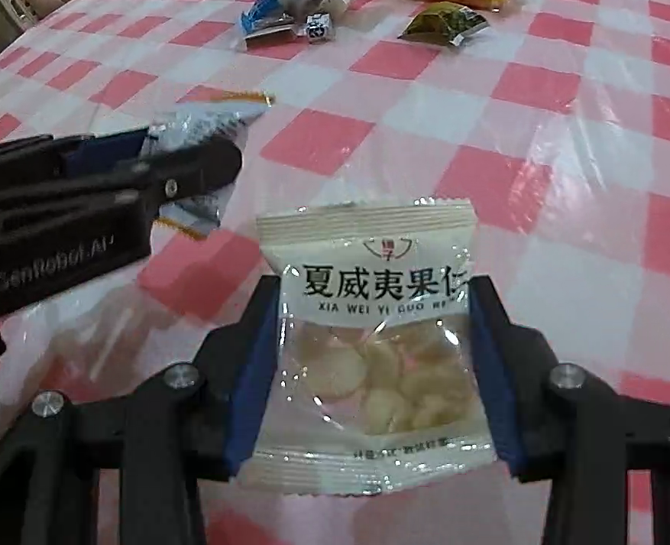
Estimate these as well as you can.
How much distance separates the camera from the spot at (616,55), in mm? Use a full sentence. The image puts the spot at (616,55) at a depth of 295 millimetres.
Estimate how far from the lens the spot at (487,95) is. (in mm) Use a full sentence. The spot at (487,95) sits 282 millimetres from the camera.
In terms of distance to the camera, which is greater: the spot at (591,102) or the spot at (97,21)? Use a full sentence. Of the pair the spot at (591,102) and the spot at (97,21), the one farther out is the spot at (97,21).
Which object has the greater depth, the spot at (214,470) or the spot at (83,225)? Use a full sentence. From the camera's viewpoint, the farther of the spot at (214,470) and the spot at (83,225) is the spot at (83,225).
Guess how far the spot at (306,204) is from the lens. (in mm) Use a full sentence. The distance between the camera and the spot at (306,204) comes out to 247 millimetres.
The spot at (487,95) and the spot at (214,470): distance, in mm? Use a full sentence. The spot at (214,470) lies at a distance from the spot at (487,95) of about 283 millimetres.
